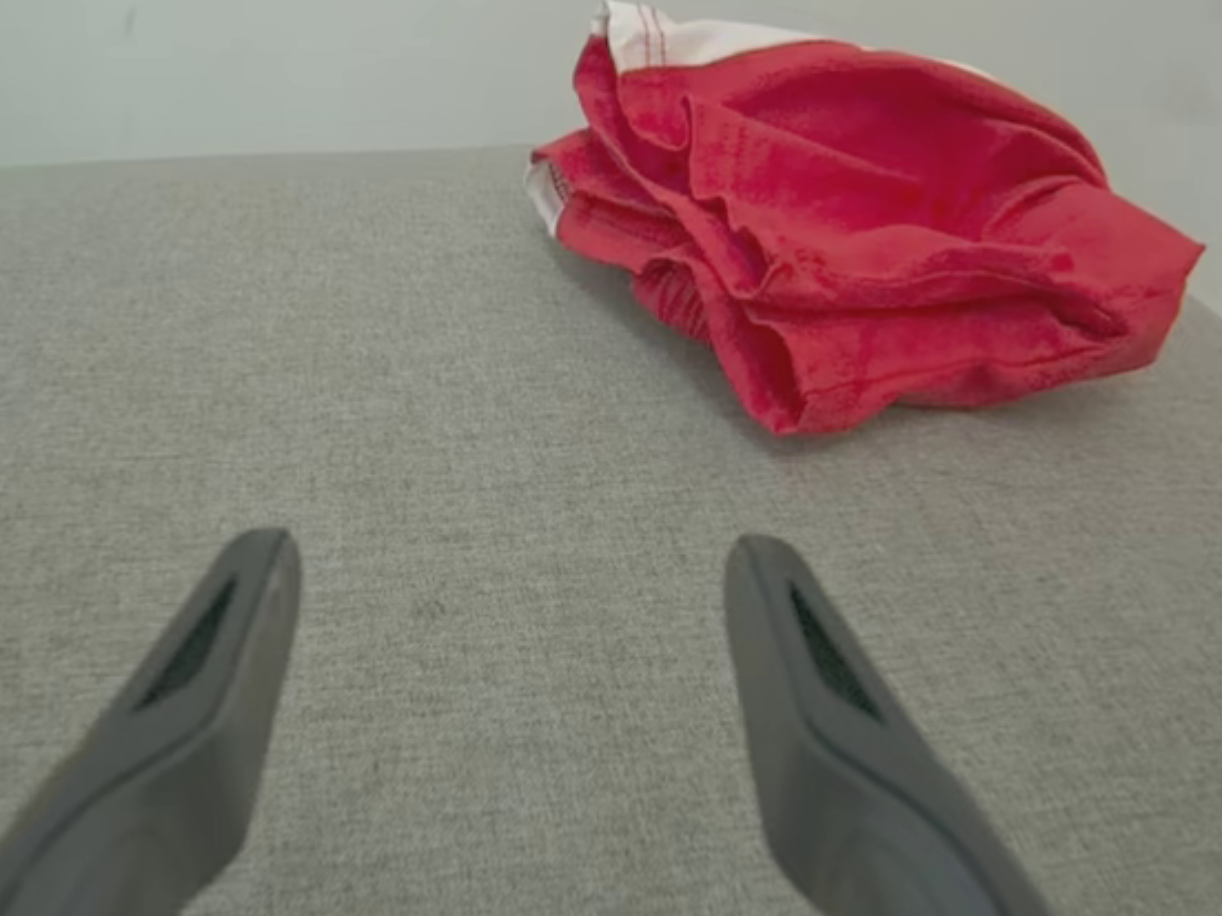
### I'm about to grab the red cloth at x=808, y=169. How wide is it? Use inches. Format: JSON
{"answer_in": 7.2}

